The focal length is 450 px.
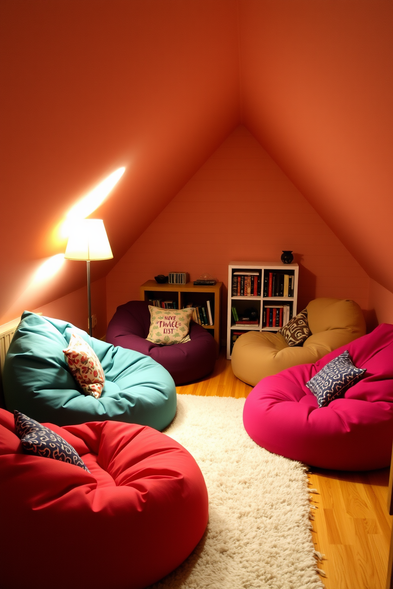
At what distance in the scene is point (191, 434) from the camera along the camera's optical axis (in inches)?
124

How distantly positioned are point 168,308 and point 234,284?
81cm

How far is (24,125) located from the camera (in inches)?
67.1

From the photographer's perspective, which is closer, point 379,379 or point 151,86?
point 151,86

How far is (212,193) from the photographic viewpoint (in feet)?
16.7

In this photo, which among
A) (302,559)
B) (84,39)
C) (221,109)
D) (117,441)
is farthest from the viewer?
(221,109)

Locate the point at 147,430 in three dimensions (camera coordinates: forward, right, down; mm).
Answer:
(2600, -284, 780)

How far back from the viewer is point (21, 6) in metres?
1.26

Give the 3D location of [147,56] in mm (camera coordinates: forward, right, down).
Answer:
(1993, -217, -1050)

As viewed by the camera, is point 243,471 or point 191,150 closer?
point 243,471

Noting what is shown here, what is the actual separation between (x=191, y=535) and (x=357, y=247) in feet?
10.0

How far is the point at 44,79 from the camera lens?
5.15ft

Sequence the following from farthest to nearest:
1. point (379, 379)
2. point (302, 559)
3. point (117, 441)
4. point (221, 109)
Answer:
point (221, 109) → point (379, 379) → point (117, 441) → point (302, 559)

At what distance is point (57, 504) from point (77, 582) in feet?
0.93

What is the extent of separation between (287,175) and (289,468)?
327 centimetres

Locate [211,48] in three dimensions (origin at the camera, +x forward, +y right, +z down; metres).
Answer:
(2.46, 0.08, -1.34)

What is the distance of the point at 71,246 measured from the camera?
336 centimetres

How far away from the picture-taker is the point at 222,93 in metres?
3.39

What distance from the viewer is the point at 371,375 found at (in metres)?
3.08

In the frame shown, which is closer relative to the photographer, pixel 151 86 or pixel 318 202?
pixel 151 86

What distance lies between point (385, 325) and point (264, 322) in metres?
1.56

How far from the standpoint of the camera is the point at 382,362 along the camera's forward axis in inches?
122

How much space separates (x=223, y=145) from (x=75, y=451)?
12.5 feet
